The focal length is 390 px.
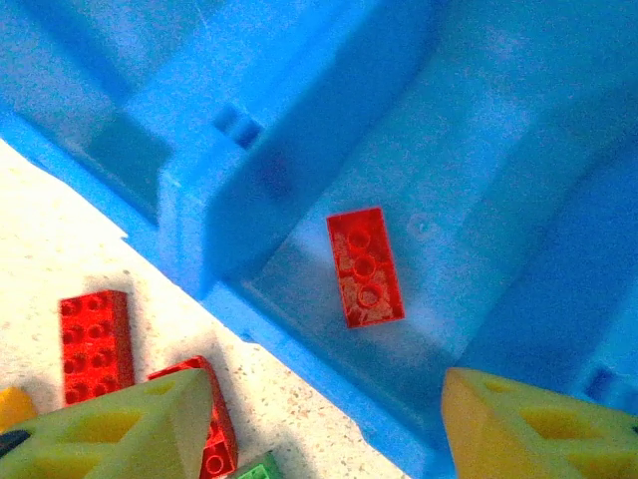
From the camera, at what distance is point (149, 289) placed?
246 mm

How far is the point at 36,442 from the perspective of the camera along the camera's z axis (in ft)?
0.197

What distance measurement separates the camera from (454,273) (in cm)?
23.7

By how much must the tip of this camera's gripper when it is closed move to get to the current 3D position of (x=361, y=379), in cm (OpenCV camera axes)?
(2.2, 4.4, 13.2)

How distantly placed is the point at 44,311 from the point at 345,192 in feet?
0.677

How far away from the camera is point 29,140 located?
0.211m

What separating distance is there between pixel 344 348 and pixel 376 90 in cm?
14.9

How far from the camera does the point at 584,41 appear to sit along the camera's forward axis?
20.0 centimetres

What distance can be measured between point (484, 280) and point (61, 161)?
24.9 cm

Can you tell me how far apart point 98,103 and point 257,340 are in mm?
197

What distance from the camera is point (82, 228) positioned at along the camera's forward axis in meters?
0.257

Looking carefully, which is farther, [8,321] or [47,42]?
[8,321]

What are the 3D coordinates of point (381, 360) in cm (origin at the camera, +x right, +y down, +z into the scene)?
(3.5, 6.8, 22.7)

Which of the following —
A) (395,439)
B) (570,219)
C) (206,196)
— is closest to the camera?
(206,196)

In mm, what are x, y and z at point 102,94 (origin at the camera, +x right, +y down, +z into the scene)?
(-145, -99, 257)

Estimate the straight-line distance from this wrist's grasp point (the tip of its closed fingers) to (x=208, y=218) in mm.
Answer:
80

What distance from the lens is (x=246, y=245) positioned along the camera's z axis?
196 millimetres

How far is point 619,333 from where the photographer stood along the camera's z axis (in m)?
0.121

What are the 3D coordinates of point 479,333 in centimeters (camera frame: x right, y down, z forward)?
(9.1, 5.2, 22.3)

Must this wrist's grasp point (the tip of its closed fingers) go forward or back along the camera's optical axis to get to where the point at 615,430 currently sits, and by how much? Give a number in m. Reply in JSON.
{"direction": "back", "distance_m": 0.031}

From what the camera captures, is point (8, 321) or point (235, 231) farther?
point (8, 321)

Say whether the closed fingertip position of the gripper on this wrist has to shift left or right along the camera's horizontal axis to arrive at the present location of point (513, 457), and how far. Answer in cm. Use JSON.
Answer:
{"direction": "right", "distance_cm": 2.9}

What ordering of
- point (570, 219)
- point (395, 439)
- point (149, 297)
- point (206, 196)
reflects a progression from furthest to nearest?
point (149, 297) > point (570, 219) > point (395, 439) > point (206, 196)

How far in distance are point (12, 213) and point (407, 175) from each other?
0.873 ft

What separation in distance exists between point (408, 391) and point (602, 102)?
197 mm

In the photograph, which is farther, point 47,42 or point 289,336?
point 47,42

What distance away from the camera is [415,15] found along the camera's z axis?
0.197 metres
